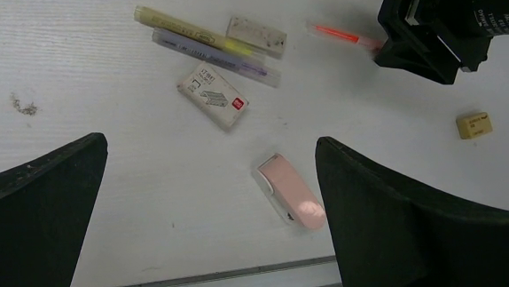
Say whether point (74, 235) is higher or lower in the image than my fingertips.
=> Lower
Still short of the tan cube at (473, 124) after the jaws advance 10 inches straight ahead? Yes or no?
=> No
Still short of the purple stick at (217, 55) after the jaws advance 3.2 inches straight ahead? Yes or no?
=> Yes
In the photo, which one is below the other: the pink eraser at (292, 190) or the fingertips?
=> The pink eraser at (292, 190)
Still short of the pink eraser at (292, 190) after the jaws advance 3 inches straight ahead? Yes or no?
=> No
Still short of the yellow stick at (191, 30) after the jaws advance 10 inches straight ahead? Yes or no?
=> No
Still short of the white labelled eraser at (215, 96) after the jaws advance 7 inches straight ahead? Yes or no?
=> No
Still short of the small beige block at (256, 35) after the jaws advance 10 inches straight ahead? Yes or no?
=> No
